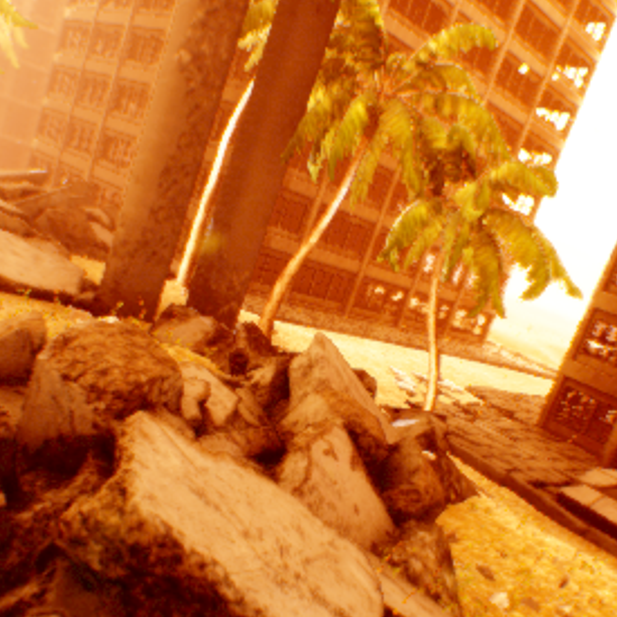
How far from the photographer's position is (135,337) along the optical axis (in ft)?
27.8

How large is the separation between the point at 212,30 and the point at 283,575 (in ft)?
54.3

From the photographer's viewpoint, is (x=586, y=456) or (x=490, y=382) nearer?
(x=586, y=456)

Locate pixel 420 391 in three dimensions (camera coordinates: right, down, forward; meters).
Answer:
(4.54, 3.51, 28.67)

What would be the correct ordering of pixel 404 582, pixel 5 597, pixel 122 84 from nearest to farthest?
pixel 5 597, pixel 404 582, pixel 122 84

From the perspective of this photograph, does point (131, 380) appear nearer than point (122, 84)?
Yes

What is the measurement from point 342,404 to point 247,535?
17.2 feet

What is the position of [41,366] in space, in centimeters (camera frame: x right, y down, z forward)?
(-287, 67, 773)

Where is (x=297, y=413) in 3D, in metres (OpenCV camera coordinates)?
(-0.17, 1.73, 11.23)

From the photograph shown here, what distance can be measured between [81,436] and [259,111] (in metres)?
15.4

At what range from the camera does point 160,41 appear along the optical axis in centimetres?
4645

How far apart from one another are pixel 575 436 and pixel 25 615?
27136 millimetres

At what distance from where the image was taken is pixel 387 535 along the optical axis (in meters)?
9.92

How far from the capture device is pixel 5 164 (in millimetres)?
67237

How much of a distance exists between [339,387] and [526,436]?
16.9 meters

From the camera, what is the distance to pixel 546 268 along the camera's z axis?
18.3 m

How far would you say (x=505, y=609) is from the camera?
10096 mm

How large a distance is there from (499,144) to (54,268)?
1298cm

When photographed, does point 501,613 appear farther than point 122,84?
No

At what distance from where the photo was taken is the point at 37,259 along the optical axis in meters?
19.8

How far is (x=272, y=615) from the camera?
5.07m

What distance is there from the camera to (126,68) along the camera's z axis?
147 feet

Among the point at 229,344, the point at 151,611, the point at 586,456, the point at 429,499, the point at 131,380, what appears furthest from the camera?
the point at 586,456
